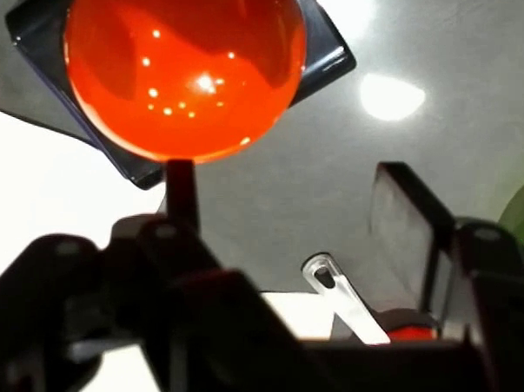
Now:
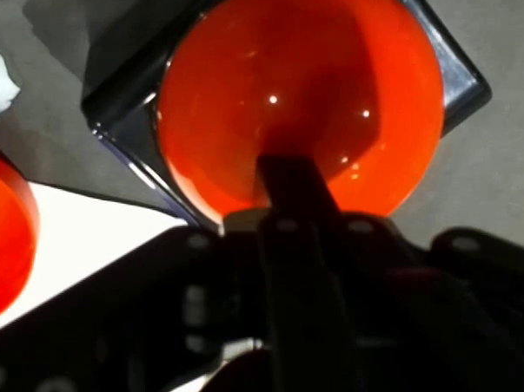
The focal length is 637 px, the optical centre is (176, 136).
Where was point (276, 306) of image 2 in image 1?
on the gripper
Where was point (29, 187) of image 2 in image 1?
out of view
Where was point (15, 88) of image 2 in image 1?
out of view
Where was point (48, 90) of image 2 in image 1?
out of view
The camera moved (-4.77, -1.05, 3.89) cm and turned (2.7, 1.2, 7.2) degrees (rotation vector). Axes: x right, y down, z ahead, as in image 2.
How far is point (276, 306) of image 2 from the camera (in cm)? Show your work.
In image 1: it moves with the camera, so can't triangulate
Depth by eye ≈ 9.5 cm
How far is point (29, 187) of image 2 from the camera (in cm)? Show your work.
In image 1: out of view, so can't triangulate
Depth by eye ≈ 29.2 cm
